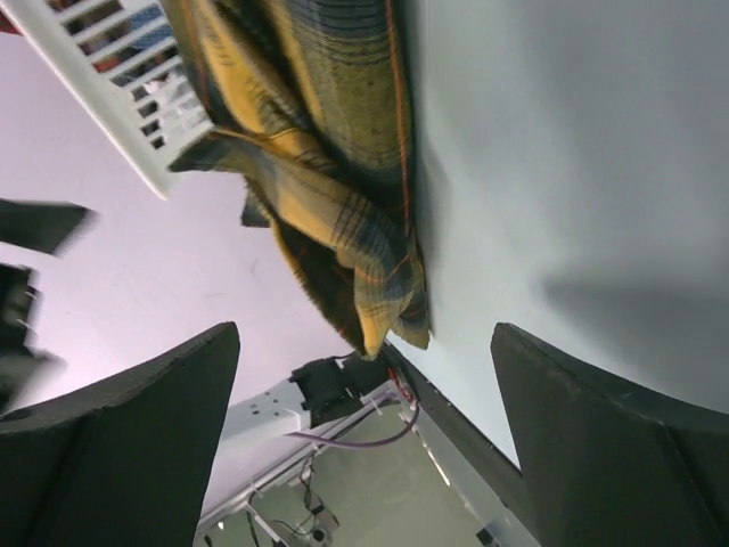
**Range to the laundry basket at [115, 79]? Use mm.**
That's 494 mm.

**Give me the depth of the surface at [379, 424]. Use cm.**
About 90.8 cm.

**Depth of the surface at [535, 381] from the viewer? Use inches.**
I'd estimate 4.3 in.

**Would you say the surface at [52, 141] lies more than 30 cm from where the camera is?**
yep

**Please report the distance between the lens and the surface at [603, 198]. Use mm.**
That's 97 mm.

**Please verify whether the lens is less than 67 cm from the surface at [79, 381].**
nope

